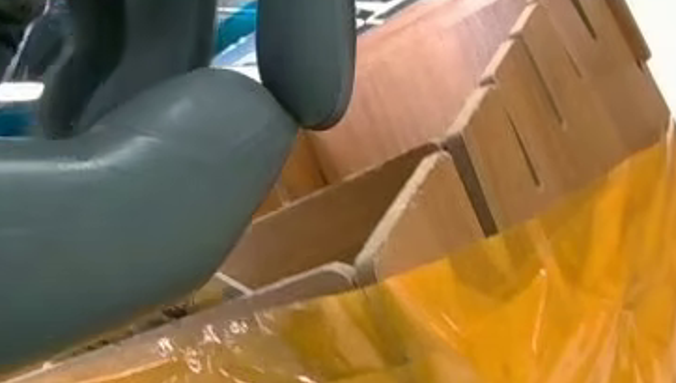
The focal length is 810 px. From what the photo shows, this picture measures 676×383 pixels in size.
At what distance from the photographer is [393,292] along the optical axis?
0.113 meters

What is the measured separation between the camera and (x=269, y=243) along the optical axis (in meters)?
0.165

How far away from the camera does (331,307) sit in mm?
117

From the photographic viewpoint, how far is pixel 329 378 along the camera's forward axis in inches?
4.76

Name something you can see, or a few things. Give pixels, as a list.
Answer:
- box [492,116]
